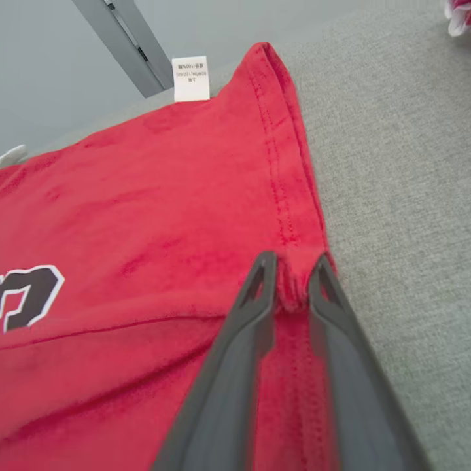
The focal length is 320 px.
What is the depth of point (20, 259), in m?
0.193
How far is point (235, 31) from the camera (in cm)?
52.8
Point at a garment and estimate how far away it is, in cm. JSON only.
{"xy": [118, 229], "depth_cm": 17.8}
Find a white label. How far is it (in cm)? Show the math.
Pixel: (191, 79)
Edge pixels: (189, 57), (192, 100)
Apparent span = √((192 - 189)² + (100 - 57)²) = 43 px
Real span ≈ 3.0 cm
Depth = focal length · real span / apparent span = 320 · 3.0 / 43 = 22.3 cm
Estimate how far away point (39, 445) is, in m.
0.125
